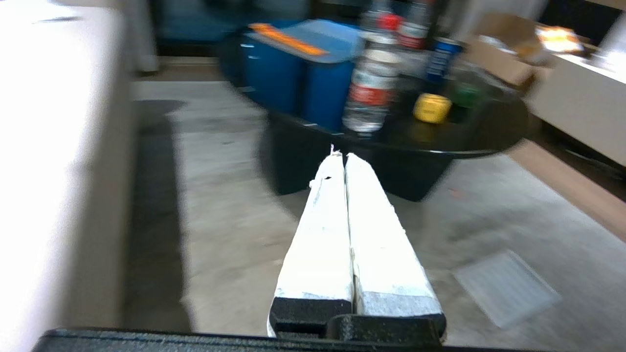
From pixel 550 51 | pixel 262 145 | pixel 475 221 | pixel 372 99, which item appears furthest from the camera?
pixel 550 51

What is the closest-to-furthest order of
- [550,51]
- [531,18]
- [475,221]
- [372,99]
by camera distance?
[372,99]
[475,221]
[550,51]
[531,18]

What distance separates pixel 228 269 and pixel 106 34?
0.699 m

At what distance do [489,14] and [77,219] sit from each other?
2568 mm

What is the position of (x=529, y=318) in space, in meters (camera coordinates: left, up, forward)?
(-0.605, -0.373, 0.873)

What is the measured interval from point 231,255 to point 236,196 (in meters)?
0.242

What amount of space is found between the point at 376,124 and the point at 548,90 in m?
1.670

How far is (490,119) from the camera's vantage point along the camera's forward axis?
0.796 m

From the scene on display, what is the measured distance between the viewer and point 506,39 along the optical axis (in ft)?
7.538

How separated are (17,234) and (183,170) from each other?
0.791 metres

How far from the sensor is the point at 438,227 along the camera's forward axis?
1095 mm

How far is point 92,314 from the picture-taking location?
387 mm

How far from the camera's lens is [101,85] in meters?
0.636

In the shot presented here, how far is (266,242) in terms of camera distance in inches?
36.88

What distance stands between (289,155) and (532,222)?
0.966m

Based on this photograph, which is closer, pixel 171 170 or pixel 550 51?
pixel 171 170

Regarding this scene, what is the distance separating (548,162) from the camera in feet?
5.129

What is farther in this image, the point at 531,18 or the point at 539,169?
the point at 531,18

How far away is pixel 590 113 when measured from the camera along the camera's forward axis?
1.563 meters

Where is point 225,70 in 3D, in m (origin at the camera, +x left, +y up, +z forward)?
(0.213, 0.278, 0.770)

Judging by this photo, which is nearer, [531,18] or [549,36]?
[549,36]

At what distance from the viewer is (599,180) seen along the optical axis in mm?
1496

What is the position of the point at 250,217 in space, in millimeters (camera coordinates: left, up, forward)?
(197, -107, 1001)
